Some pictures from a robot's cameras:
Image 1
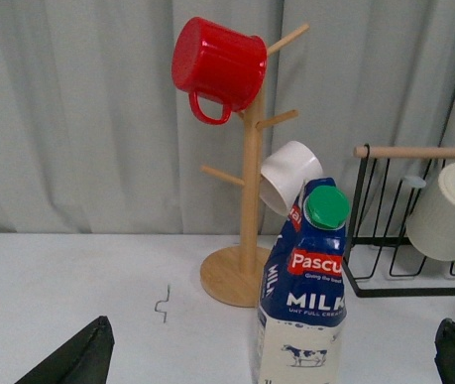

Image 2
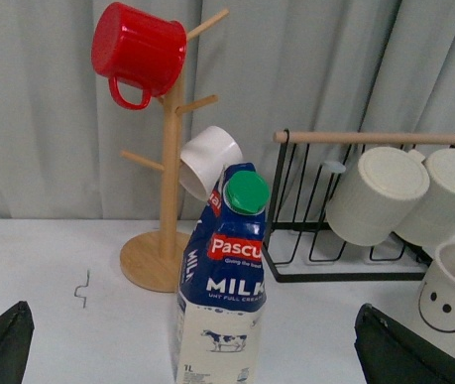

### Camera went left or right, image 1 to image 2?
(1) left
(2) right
2

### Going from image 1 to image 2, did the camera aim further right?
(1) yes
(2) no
1

